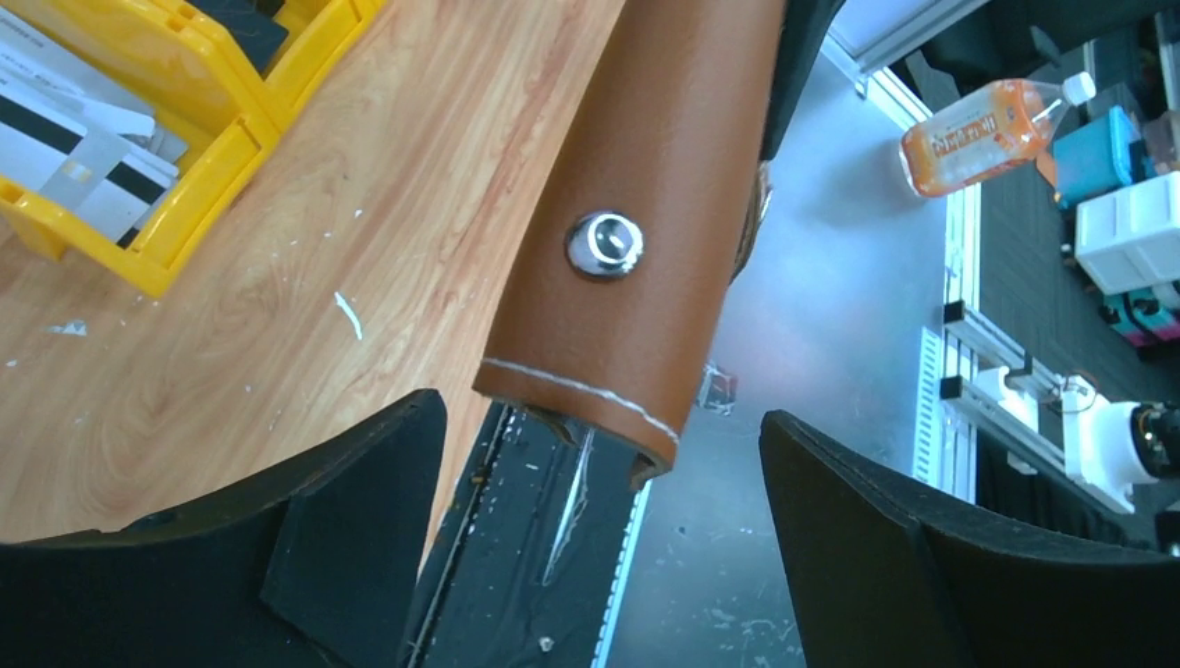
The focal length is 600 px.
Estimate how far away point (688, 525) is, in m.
0.487
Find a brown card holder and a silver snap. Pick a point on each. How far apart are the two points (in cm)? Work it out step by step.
Brown card holder: at (596, 351), depth: about 9.8 cm
Silver snap: at (604, 244), depth: about 9.9 cm
Difference across the image: about 1.8 cm
Depth difference = 9.9 - 9.8 = 0.1 cm
Straight-line distance = sqrt(difference across the image^2 + depth difference^2) = sqrt(1.8^2 + 0.1^2) = 1.8 cm
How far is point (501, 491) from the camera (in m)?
0.413
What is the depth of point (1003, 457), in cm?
82.1
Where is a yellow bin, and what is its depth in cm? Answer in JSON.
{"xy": [137, 41], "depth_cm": 30.6}
